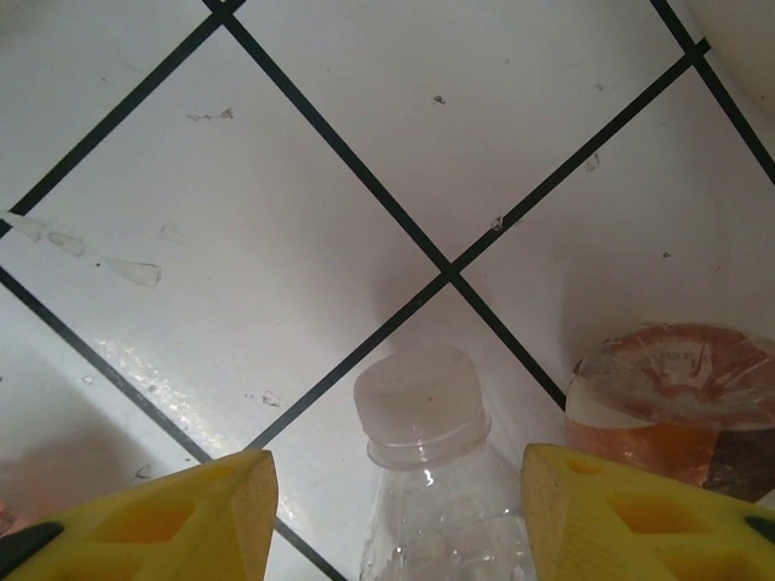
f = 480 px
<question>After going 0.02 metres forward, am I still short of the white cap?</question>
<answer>yes</answer>
